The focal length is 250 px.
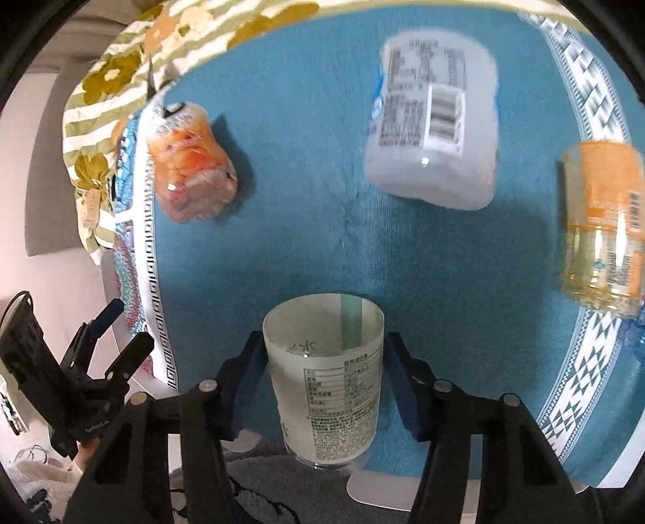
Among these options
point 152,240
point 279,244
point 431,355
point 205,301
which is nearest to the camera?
point 431,355

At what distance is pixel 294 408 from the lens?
0.11 metres

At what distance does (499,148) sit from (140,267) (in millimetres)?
383

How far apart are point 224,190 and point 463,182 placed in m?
0.14

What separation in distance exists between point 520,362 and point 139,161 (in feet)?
1.44

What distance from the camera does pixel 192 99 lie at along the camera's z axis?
18.1cm

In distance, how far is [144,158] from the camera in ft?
0.74

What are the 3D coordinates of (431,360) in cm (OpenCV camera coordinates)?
(6.9, 5.5, 14.2)

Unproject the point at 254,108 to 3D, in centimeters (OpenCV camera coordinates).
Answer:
(-5.4, -13.1, 15.7)

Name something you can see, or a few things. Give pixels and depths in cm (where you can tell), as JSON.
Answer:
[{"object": "white bottle", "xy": [435, 132], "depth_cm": 6.7}, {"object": "teal cloth", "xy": [423, 249], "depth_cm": 13.3}, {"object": "orange-labelled bottle", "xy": [602, 225]}]

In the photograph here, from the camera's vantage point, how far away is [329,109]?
136 mm

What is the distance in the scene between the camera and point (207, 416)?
0.209 ft

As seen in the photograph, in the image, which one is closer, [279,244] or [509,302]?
[509,302]

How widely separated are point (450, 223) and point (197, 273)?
211 millimetres

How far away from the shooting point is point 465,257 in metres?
0.12

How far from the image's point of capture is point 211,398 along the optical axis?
2.84 inches

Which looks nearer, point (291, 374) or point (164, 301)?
point (291, 374)

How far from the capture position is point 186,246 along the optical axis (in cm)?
21.2
